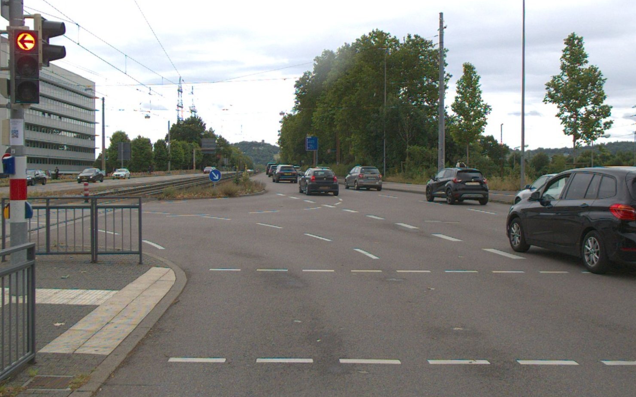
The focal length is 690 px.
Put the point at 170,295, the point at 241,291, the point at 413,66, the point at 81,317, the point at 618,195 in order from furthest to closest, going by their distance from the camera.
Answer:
the point at 413,66, the point at 618,195, the point at 241,291, the point at 170,295, the point at 81,317

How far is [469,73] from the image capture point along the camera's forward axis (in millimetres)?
48348

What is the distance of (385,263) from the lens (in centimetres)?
1159

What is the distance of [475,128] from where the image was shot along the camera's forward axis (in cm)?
4736

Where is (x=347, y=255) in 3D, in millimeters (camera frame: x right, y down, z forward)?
(520, 985, 12530)

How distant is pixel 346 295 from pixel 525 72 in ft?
112

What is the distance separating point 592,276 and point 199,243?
7499 millimetres

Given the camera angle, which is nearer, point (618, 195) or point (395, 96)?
point (618, 195)

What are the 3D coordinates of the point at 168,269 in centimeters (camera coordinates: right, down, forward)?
(-229, 103, 1057)

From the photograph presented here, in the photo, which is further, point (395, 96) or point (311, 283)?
point (395, 96)

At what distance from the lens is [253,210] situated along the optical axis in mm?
24280

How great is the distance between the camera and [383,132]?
69376 mm

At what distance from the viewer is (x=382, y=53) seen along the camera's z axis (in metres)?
68.1

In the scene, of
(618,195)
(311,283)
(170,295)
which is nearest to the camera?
(170,295)

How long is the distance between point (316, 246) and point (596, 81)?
26.4m

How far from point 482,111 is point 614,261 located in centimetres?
3874

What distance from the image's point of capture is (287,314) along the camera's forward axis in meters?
7.57

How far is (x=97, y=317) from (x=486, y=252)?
8168 mm

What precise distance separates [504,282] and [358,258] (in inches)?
122

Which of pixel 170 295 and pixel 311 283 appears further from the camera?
pixel 311 283

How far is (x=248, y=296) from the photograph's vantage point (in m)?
8.58

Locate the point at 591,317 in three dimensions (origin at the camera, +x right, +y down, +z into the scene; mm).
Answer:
(2944, 1219, 7615)

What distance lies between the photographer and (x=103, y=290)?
342 inches
